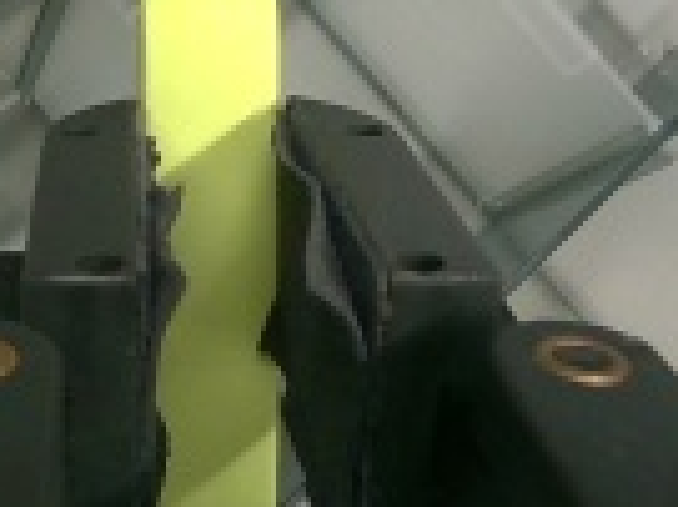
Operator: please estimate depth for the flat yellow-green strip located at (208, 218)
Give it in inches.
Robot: 3.6
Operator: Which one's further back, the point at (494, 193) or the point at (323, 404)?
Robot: point at (494, 193)
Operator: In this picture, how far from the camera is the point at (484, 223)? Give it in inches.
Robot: 7.1
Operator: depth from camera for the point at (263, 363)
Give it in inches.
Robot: 3.7
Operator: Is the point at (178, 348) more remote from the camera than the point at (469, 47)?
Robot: Nope.
